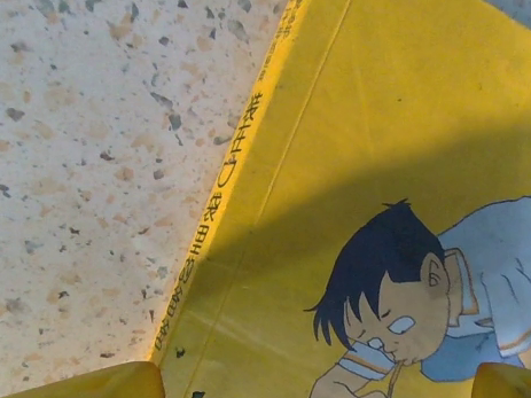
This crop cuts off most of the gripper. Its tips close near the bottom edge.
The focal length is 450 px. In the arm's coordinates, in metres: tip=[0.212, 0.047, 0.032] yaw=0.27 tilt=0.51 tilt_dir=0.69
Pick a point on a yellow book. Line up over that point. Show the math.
Yellow book: at (440, 199)
Going straight down, the gripper lands at: (298, 367)
Gap right in the picture ≈ 0.037 m
Gap up in the picture ≈ 0.035 m
Picture right, in the arm's axes = (cos(yaw), sin(yaw)) = (cos(0.27), sin(0.27)) = (0.964, 0.267)
Picture up, in the arm's axes = (-sin(yaw), cos(yaw)) = (-0.267, 0.964)
Move = gap right × picture right + gap up × picture up = 0.037 × (0.964, 0.267) + 0.035 × (-0.267, 0.964) = (0.026, 0.044) m
Goal = tip + move = (0.212, 0.047) + (0.026, 0.044) = (0.238, 0.091) m
Length of the move = √(0.026² + 0.044²) = 0.051 m
Lined up before moving (within 0.02 m)? 0.051 ≥ 0.02, so no
